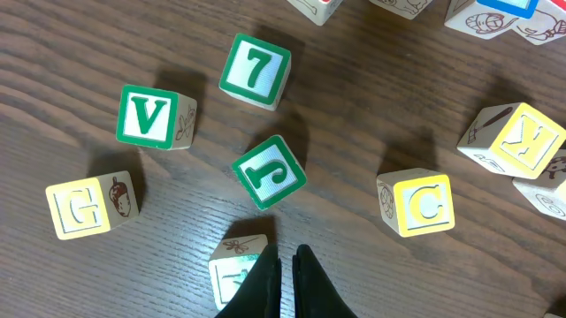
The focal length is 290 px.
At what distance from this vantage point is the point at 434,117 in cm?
17.6

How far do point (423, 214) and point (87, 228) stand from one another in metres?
0.179

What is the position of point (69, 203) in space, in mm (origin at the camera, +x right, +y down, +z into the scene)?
(-115, 24, 152)

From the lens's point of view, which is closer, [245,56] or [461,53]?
[245,56]

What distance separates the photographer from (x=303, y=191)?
0.181 metres

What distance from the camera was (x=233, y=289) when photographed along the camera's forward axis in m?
0.156

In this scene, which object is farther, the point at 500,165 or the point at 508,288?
the point at 508,288

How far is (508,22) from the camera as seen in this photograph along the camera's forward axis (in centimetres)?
14.9

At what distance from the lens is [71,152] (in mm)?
181

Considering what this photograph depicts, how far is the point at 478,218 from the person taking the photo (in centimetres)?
18.0

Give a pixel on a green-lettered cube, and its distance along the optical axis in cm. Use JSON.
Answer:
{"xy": [237, 266], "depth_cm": 15.5}

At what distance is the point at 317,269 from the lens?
0.242 feet

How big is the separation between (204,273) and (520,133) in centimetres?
19.8

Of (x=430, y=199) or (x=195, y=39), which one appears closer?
(x=430, y=199)

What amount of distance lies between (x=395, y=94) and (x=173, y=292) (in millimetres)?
191

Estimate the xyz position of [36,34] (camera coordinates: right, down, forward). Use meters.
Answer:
(-0.154, -0.077, 0.176)

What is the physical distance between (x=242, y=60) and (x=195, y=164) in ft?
0.239

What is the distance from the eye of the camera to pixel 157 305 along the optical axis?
0.618 ft
